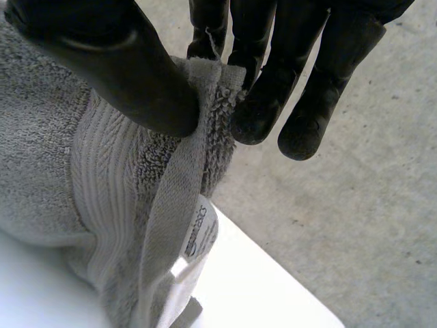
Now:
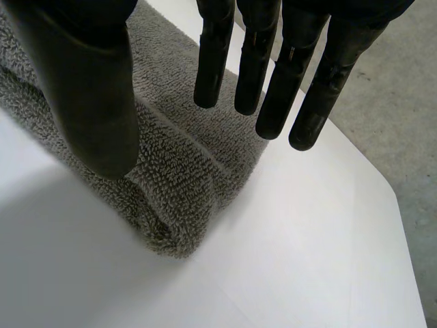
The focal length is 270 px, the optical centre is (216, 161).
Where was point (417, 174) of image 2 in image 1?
[367, 314]
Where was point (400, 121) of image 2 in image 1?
[337, 262]
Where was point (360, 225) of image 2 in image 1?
out of view
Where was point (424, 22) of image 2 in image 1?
[331, 181]
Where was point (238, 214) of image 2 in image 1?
out of view
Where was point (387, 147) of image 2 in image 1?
[333, 287]
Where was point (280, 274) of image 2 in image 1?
out of view
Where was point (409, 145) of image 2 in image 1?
[351, 285]
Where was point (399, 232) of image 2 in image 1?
out of view
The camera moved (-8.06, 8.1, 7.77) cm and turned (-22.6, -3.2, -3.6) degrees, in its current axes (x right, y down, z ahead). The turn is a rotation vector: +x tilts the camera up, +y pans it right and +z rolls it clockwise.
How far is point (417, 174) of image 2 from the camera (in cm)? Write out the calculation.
In image 1: (367, 314)
Lens distortion: small
Corrected for the turn = (367, 314) rotated by (22.6, 3.2, 3.6) degrees = (360, 205)
Parallax in x = 360 - 417 = -57 px
Pixels from centre = 360 - 216 = 144 px
Depth = (focal length · move right - pixels from centre · move ahead) / parallax = (270 · (-8.06) - 144 · 7.77) / (-57) = (-2176.2 - 1118.88) / (-57) = -3295.08 / (-57) = 57.8 cm
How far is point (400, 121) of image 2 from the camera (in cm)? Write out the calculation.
In image 1: (337, 262)
Lens distortion: small
Corrected for the turn = (337, 262) rotated by (22.6, 3.2, 3.6) degrees = (343, 160)
Parallax in x = 343 - 400 = -57 px
Pixels from centre = 343 - 216 = 127 px
Depth = (focal length · move right - pixels from centre · move ahead) / parallax = (270 · (-8.06) - 127 · 7.77) / (-57) = (-2176.2 - 986.79) / (-57) = -3162.99 / (-57) = 55.5 cm
